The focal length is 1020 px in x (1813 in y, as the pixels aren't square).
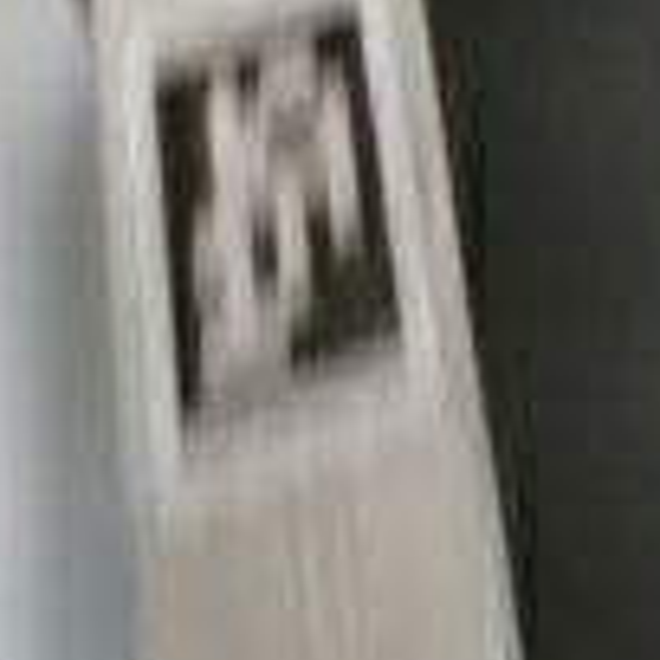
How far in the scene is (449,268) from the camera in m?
0.087

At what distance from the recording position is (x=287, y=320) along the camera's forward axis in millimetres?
86

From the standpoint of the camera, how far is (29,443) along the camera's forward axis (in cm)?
11.7

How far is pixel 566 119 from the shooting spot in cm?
12.3

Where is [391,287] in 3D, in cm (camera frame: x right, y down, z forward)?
(0.5, -0.2, 8.7)

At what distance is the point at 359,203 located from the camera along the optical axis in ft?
0.290

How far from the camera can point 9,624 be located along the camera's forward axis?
4.42 inches

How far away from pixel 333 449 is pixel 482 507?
0.012m

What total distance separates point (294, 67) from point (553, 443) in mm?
42

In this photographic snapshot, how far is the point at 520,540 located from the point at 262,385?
0.040 metres

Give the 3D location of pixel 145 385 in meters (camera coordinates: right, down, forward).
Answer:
(-0.015, 0.003, 0.086)

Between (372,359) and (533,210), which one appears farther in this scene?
(533,210)

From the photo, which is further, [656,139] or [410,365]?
[656,139]

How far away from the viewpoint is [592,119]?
4.83 inches

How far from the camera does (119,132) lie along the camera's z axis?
0.299 feet

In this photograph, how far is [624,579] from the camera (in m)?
0.111

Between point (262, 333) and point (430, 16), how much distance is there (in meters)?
0.049

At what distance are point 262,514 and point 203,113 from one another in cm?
2.2

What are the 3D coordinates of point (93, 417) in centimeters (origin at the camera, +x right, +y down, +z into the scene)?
(-2.7, 0.6, 11.7)
